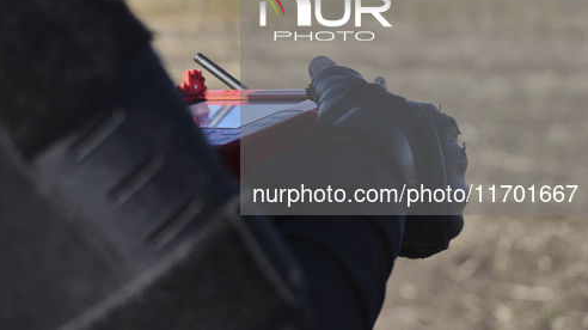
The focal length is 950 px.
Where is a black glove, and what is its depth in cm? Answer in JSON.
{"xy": [400, 145], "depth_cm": 58.1}
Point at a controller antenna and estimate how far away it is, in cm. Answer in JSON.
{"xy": [219, 72], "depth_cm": 82.5}
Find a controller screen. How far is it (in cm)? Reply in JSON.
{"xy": [234, 112], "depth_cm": 73.2}
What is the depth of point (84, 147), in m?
0.435
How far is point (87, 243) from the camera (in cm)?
43.7
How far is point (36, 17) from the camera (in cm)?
42.9
